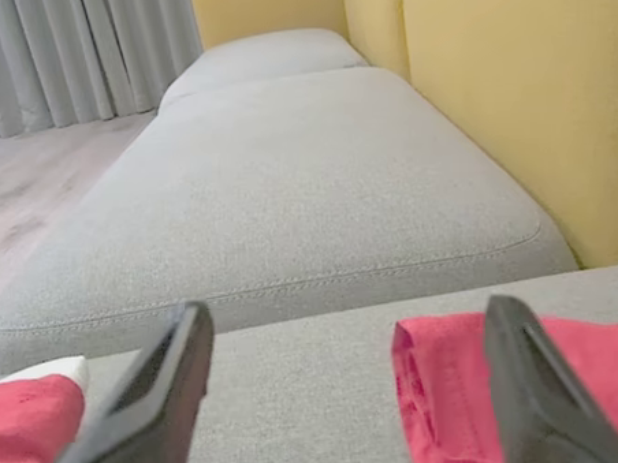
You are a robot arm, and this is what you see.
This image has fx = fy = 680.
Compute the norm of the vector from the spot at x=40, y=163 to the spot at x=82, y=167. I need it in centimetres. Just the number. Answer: 34.2
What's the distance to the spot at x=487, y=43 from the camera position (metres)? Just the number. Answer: 0.868
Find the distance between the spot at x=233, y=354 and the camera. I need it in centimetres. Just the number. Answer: 39.3
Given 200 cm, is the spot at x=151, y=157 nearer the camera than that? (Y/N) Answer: Y.
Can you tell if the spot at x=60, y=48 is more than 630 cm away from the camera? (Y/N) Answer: N.
